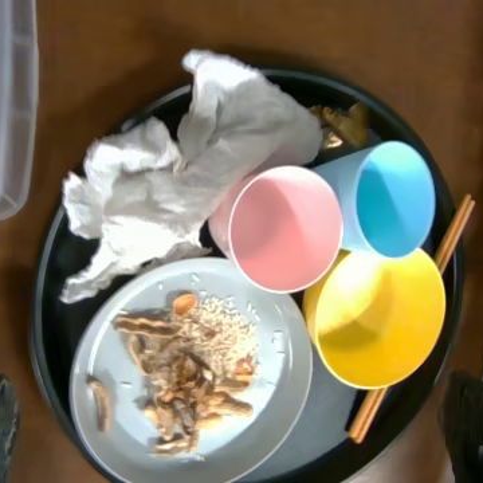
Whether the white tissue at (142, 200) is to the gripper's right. No
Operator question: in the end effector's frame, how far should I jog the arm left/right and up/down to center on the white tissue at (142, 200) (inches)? 2.3 in left; 1.2 in down
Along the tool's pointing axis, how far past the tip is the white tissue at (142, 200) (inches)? Approx. 8.0 in
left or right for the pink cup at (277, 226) Right
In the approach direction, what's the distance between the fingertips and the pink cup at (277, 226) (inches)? Approx. 7.8 in
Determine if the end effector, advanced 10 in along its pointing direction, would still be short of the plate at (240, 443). No
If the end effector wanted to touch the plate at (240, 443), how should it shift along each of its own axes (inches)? 0.3 in right; 9.2 in down; 7.0 in forward
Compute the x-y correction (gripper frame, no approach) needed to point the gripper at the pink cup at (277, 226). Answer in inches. 1.2 in right; 1.9 in down
